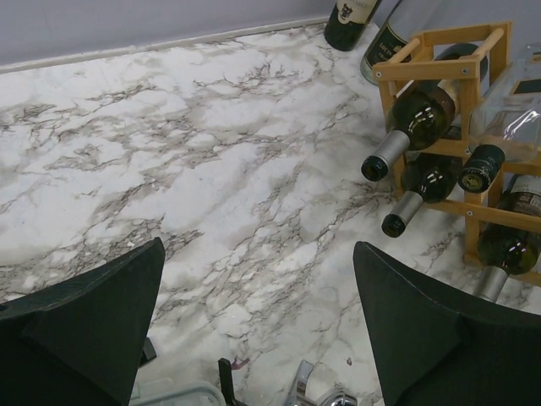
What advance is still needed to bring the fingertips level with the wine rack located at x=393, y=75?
30.3 centimetres.
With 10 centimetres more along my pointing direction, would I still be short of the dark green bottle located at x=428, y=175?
Yes.
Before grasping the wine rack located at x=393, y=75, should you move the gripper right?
Yes.
